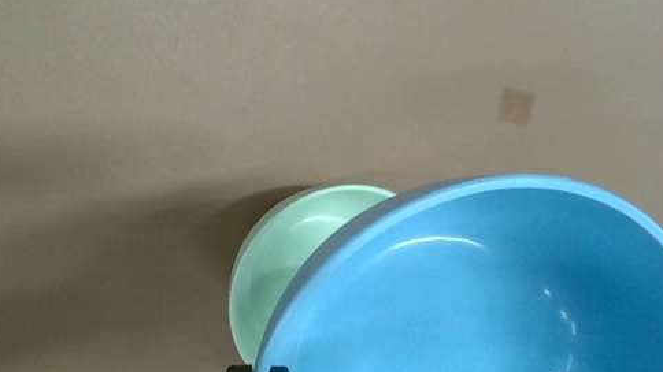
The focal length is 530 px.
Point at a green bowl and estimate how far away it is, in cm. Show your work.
Pixel: (289, 256)
Edges: (230, 324), (344, 185)
Apparent size = √((344 - 230)² + (324 - 185)²) = 180 px
True size ≈ 10.6 cm
Distance from the camera = focal length · true size / apparent size = 530 · 10.6 / 180 = 31.2 cm
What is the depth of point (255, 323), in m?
0.326
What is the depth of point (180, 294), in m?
0.341
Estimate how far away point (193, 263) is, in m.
0.339
